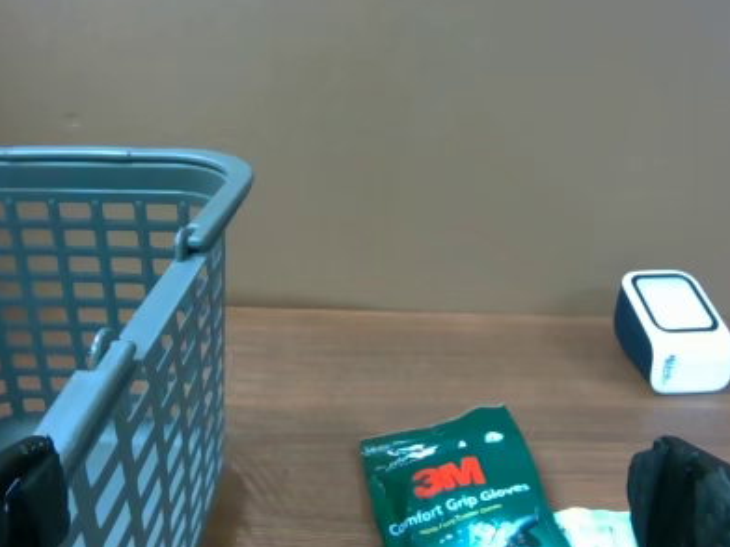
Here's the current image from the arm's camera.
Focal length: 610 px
**how far is pixel (587, 82) from pixel (537, 309) in real life**
The distance of pixel (537, 309) from pixel (587, 82) is about 0.287 m.

**how far is pixel (144, 527) from pixel (229, 354) in real life**
The distance of pixel (229, 354) from pixel (144, 527) is about 0.395 m.

**how far is pixel (66, 443) from pixel (637, 307) in real life**
The distance of pixel (637, 307) from pixel (66, 443) is about 0.607 m.

**Range to pixel (229, 354)?**
In camera coordinates, pixel (229, 354) has a depth of 0.703 m.

